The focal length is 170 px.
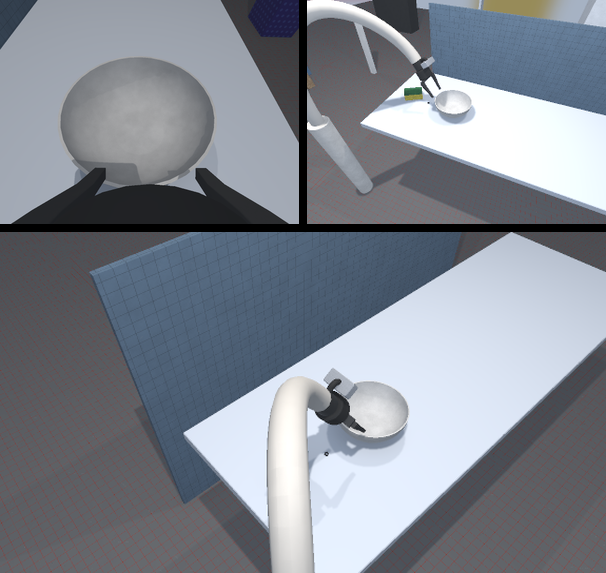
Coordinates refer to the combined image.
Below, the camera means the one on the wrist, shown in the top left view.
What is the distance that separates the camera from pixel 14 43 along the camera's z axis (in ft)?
1.202

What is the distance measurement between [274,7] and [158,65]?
180.4cm

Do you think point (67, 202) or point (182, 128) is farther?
point (182, 128)

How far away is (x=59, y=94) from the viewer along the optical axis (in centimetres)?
29.4

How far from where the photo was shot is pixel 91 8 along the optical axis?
46.5 cm

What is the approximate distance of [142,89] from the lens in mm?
280

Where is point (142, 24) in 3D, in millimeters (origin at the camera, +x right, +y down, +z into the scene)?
(-19, -227, 432)

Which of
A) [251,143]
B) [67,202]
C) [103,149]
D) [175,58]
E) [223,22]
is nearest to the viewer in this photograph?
[67,202]

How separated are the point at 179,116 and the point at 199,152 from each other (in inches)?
3.14

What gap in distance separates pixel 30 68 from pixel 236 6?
7.646ft

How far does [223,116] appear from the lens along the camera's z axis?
0.283 m

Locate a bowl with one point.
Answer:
(137, 121)

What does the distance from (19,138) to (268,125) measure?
0.389 meters

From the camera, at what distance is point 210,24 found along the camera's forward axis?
0.444 metres

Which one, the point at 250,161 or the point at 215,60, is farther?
the point at 215,60

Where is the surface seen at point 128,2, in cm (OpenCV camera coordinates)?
(-6.1, -32.5, 49.5)

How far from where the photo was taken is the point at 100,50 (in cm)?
36.6

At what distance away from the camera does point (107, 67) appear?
24.7cm
